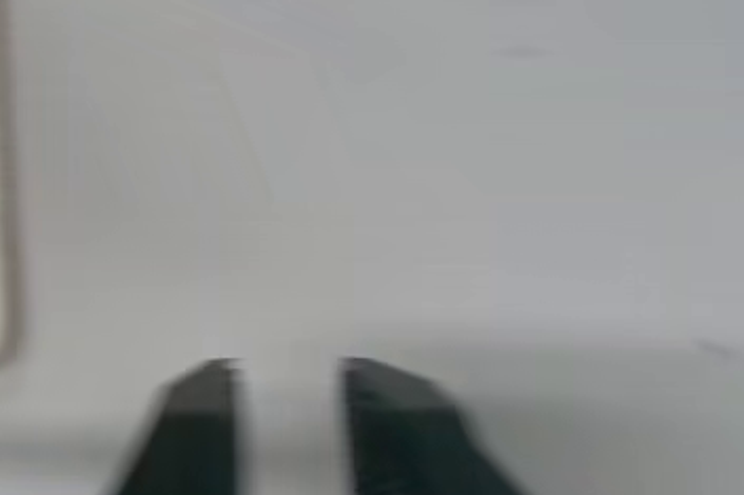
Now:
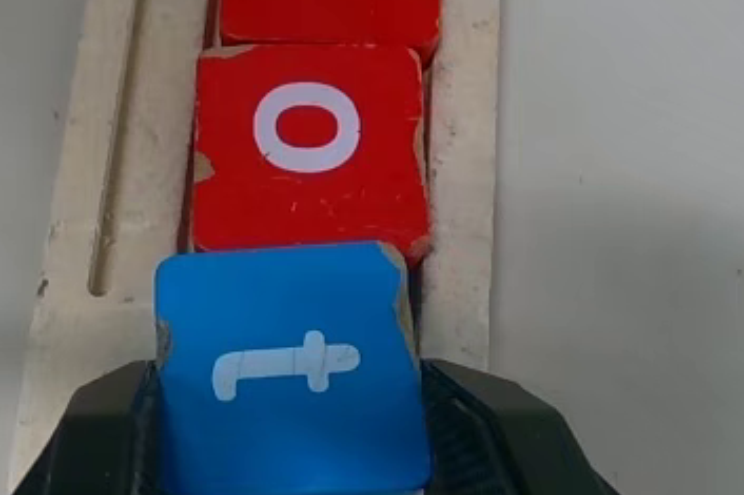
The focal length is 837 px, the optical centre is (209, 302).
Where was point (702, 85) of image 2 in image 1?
[139, 37]
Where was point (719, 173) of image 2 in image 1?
[155, 88]
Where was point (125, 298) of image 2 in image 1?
out of view
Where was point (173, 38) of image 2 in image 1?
out of view
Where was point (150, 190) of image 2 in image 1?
out of view
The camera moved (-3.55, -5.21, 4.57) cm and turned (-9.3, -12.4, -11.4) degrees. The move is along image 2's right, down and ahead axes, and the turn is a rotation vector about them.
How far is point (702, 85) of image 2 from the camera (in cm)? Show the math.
In image 1: (139, 37)
Lens distortion: small
Without the rotation = (139, 37) rotated by (9.3, 12.4, 11.4) degrees = (395, -117)
Shift in x = 395 - 702 = -307 px
Pixels from centre = 395 - 209 = 186 px
Depth = (focal length * move right - pixels from centre * move ahead) / shift = (837 * (-3.55) - 186 * 4.57) / (-307) = (-2971.35 - 850.02) / (-307) = -3821.37 / (-307) = 12.4 cm
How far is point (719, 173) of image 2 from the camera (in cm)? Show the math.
In image 1: (155, 88)
Lens distortion: small
Without the rotation = (155, 88) rotated by (9.3, 12.4, 11.4) degrees = (400, -57)
Shift in x = 400 - 719 = -319 px
Pixels from centre = 400 - 209 = 191 px
Depth = (focal length * move right - pixels from centre * move ahead) / shift = (837 * (-3.55) - 191 * 4.57) / (-319) = (-2971.35 - 872.87) / (-319) = -3844.22 / (-319) = 12.1 cm
